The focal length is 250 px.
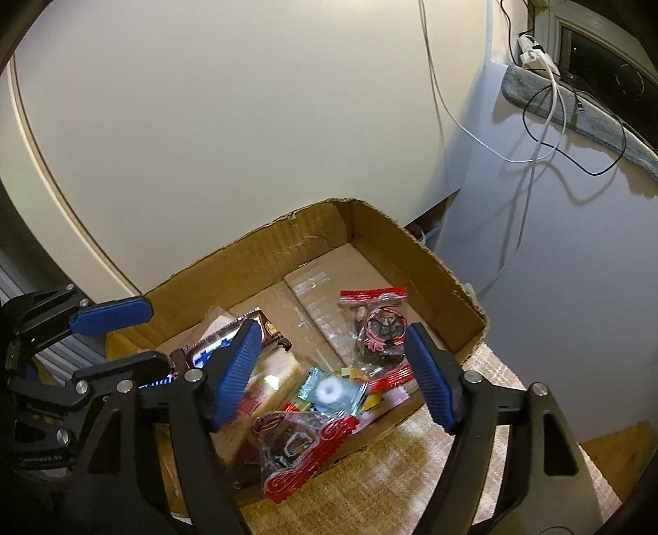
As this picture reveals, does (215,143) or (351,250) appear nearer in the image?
(215,143)

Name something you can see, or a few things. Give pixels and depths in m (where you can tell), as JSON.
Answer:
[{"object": "checked cloth", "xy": [391, 486]}, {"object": "open cardboard box", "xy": [267, 263], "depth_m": 0.223}, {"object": "teal mint packet", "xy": [329, 388], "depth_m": 0.152}, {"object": "pale wrapped sandwich", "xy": [271, 374], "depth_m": 0.152}]

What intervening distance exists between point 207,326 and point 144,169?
0.441ft

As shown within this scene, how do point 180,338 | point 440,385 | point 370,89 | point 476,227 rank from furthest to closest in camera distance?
point 476,227 > point 370,89 > point 180,338 > point 440,385

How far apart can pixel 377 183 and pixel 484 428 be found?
332mm

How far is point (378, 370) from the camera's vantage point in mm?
159

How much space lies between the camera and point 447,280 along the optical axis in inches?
6.32

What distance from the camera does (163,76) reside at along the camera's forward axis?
113 millimetres

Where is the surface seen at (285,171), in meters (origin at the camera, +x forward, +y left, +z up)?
(0.240, 0.045, 0.087)

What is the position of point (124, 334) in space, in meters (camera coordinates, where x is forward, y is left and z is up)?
(0.164, 0.185, -0.068)

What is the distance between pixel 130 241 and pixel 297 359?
6.98 inches

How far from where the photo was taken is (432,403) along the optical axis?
7.3 cm

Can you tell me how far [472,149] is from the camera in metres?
0.46

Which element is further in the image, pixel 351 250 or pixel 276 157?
pixel 351 250

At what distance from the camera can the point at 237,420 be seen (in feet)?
0.42

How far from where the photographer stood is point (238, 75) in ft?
0.49

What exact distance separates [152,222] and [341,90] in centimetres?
21.7

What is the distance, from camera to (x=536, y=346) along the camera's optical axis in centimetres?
49.5
